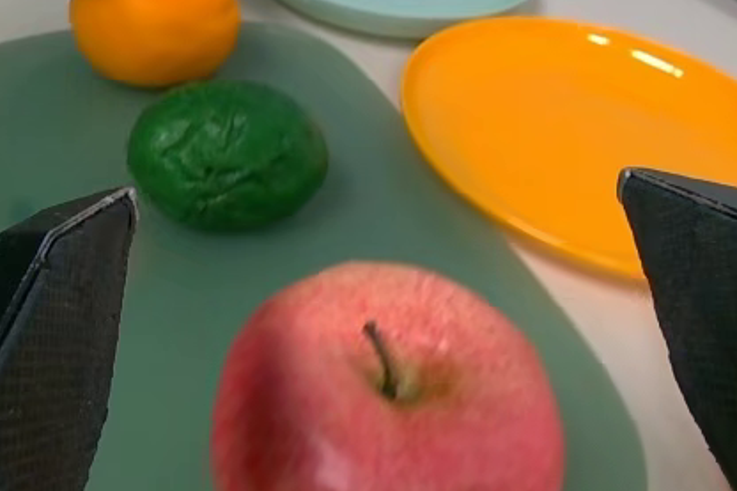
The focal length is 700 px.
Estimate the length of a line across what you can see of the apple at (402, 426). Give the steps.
True span ≈ 7.2 cm
Opposite edges: (213, 426), (560, 426)
Span in the image = 560 - 213 = 347 px
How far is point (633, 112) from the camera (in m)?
0.363
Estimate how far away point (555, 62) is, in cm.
39.4
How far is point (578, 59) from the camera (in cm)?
39.5
